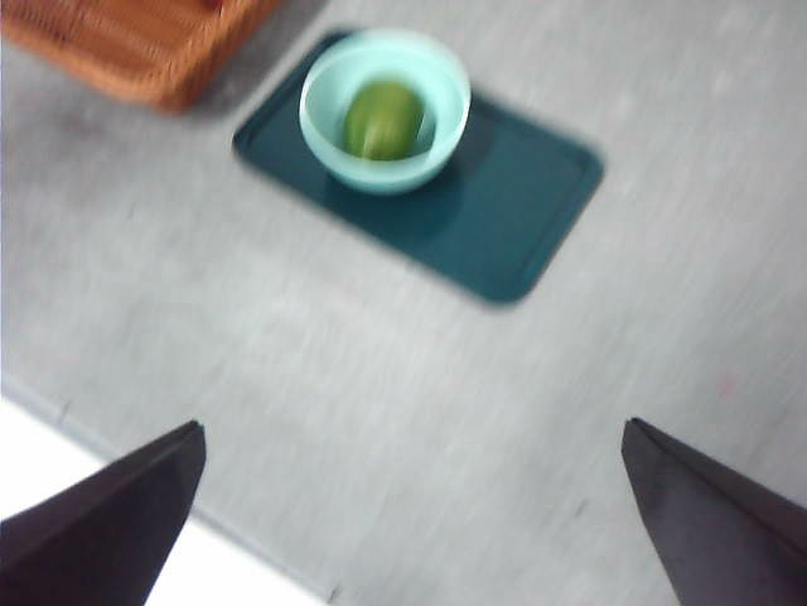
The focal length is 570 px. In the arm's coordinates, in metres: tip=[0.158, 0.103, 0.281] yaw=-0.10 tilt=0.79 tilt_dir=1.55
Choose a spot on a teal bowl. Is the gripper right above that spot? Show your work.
Teal bowl: at (407, 57)
Going straight down, the gripper lands at: (439, 516)
Gap right in the picture: about -0.020 m
Gap up in the picture: about 0.319 m
Picture right, in the arm's axes = (cos(yaw), sin(yaw)) = (cos(-0.10), sin(-0.10)) = (0.995, -0.100)
Picture up, in the arm's axes = (-sin(yaw), cos(yaw)) = (0.100, 0.995)
Move = gap right * picture right + gap up * picture up = -0.020 * (0.995, -0.100) + 0.319 * (0.100, 0.995) = (0.012, 0.319) m
New position = tip + move = (0.158, 0.103) + (0.012, 0.319) = (0.170, 0.422) m
Distance to move = sqrt(0.012^2 + 0.319^2) = 0.319 m
Lined up (within 0.02 m)? 0.319 >= 0.02, so no
